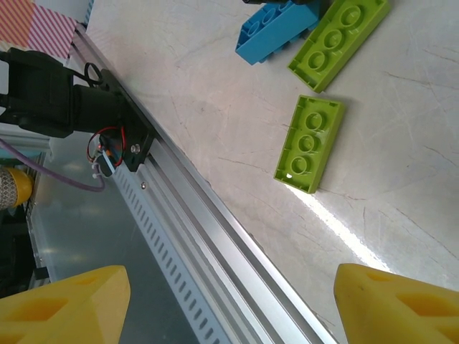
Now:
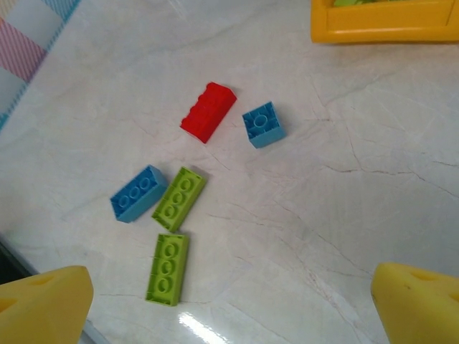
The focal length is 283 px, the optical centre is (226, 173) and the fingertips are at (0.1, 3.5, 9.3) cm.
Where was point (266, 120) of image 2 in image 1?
out of view
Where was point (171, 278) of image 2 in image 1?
[312, 158]
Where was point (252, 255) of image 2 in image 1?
[457, 150]
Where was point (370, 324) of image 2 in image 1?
out of view
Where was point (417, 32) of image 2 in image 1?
out of view
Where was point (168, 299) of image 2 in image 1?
[304, 183]
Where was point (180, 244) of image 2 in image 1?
[331, 115]
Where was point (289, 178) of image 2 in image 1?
out of view
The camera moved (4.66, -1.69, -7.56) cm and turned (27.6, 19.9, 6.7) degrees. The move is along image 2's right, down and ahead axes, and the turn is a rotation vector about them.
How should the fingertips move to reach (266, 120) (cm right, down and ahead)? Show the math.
In image 1: out of view, so can't triangulate
Estimated depth ≈ 26.6 cm
Right of the camera = (x - centre x) · depth / focal length = (266 - 226) · 26.6 / 283 = 3.8 cm
Down from the camera = (y - centre y) · depth / focal length = (120 - 173) · 26.6 / 283 = -5.0 cm
Offset = (right, down, depth) - fingertips = (3.8, -5.0, 26.6) - (0.1, 3.5, 9.3) = (3.7, -8.5, 17.3) cm
Would closing now pinch that exact spot? no
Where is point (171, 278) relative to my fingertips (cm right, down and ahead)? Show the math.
In image 1: (312, 158)
Lens distortion: small
Corrected for the turn = (312, 158) rotated by (-27.6, -19.9, -6.7) degrees = (219, 296)
Disparity in x = 219 - 171 = 48 px
Pixels from centre = 219 - 226 = -7 px
Depth = (focal length · move right - pixels from centre · move ahead) / disparity = (283 · 4.66 - (-7) · (-7.56)) / 48 = (1318.78 - 52.92) / 48 = 1265.86 / 48 = 26.4 cm
Right of the camera = (x - centre x) · depth / focal length = (171 - 226) · 26.4 / 283 = -5.1 cm
Down from the camera = (y - centre y) · depth / focal length = (278 - 173) · 26.4 / 283 = 9.8 cm
Offset = (right, down, depth) - fingertips = (-5.1, 9.8, 26.4) - (0.1, 3.5, 9.3) = (-5.2, 6.3, 17.1) cm
Would closing now pinch that exact spot? no
